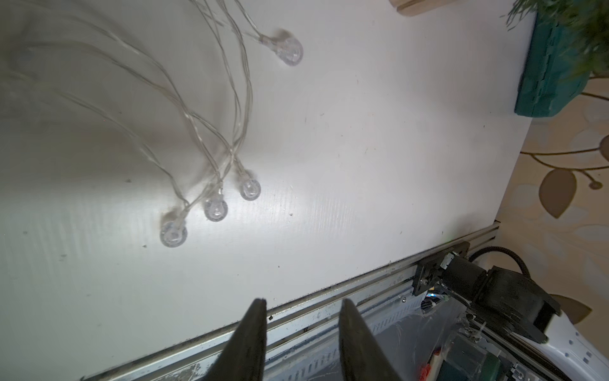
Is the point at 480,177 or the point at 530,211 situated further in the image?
the point at 530,211

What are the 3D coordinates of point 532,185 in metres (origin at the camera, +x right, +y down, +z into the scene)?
(0.589, -0.012, 0.547)

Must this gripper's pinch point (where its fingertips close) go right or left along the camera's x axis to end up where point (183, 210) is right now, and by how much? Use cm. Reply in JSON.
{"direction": "left", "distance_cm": 8.7}

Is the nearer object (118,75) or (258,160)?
(118,75)

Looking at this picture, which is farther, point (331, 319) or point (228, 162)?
point (331, 319)

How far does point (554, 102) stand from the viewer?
37.4 centimetres

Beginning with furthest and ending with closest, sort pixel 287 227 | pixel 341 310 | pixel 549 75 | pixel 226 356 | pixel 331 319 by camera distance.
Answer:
pixel 549 75, pixel 331 319, pixel 287 227, pixel 341 310, pixel 226 356

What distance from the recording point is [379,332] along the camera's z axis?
373 millimetres

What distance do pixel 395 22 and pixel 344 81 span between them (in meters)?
0.079

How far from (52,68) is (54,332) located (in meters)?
0.146

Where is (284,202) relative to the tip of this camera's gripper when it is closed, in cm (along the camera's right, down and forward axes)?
(-1.8, -4.0, 10.1)

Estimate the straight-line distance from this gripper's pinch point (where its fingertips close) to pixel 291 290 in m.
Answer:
0.148

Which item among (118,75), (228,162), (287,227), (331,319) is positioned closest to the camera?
(118,75)

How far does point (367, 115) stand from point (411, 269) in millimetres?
282

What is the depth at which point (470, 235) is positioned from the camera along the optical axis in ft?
1.604

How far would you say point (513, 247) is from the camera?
22.92 inches

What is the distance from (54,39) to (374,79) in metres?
0.223

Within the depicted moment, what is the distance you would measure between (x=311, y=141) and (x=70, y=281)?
7.41 inches

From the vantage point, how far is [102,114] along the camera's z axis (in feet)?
0.384

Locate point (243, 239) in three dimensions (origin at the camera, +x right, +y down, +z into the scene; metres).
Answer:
(-0.053, 0.040, 0.185)

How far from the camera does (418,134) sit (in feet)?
0.905

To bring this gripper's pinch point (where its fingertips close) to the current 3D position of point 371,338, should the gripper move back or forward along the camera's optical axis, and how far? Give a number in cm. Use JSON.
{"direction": "back", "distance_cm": 2.5}

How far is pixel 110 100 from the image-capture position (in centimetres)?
11.7

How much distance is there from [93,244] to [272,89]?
151mm

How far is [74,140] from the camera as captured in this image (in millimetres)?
114

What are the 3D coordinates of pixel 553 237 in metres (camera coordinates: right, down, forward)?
(0.615, 0.109, 0.520)

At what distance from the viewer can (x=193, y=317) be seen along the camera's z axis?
0.180 metres
